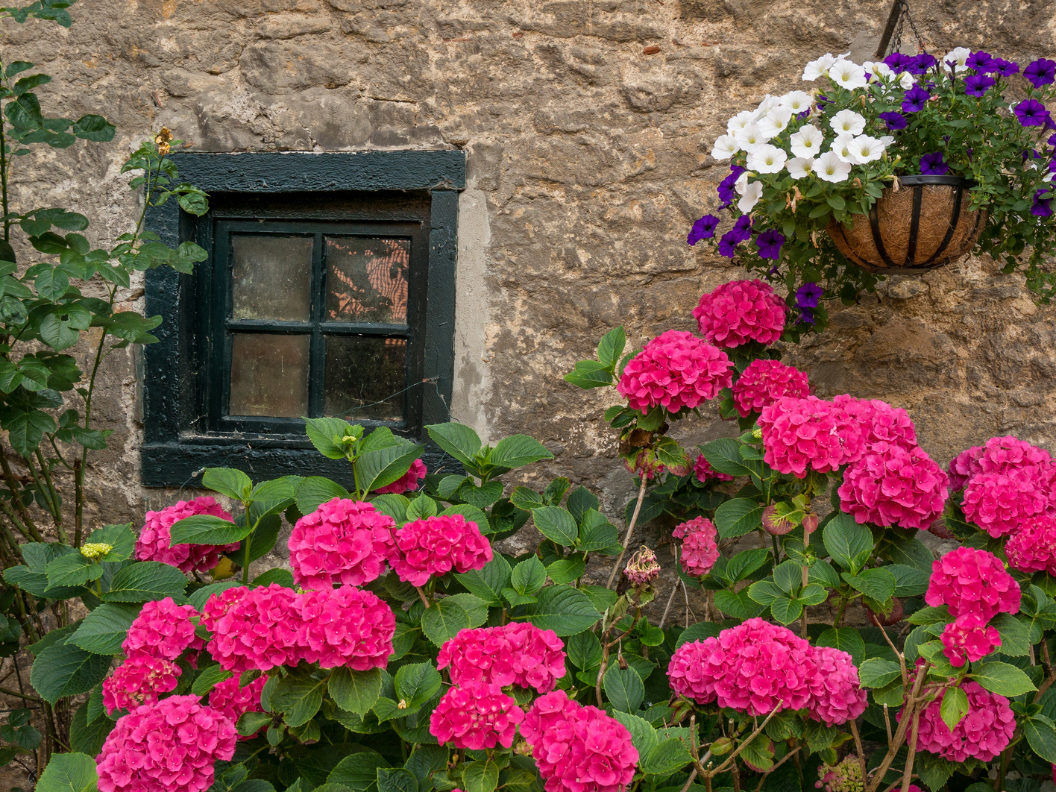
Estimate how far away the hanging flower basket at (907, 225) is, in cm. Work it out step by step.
Endpoints: (827, 225), (985, 225)
Physical size ≈ 34.1 cm
Apparent size = 985 - 827 = 158 px
Focal length ≈ 780 px
Distance from the camera = focal length · physical size / apparent size = 780 · 34.1 / 158 = 168.3 cm
